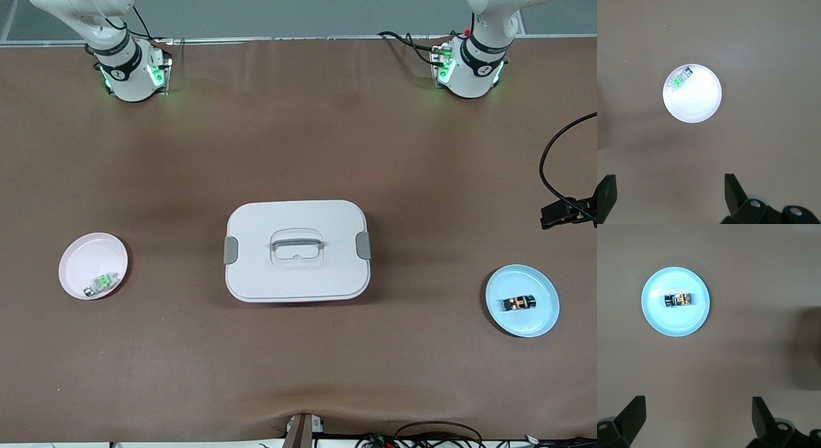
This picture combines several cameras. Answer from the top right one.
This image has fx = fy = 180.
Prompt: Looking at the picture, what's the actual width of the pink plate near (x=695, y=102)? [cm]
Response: 18.6 cm.

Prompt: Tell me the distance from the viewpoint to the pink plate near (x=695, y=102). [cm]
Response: 59.7 cm.

